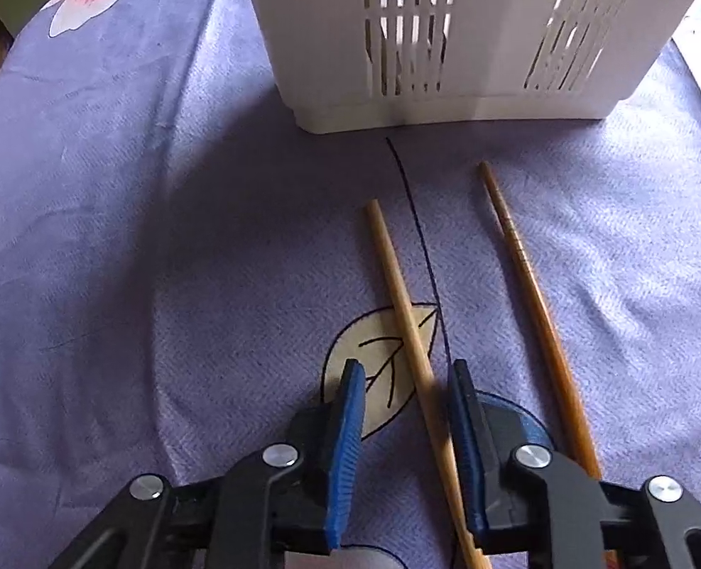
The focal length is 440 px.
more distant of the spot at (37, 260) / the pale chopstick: the spot at (37, 260)
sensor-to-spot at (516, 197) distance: 0.146 m
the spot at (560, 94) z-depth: 0.135 m
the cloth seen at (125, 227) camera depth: 0.155 m
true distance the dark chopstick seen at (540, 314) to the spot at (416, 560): 0.088 m
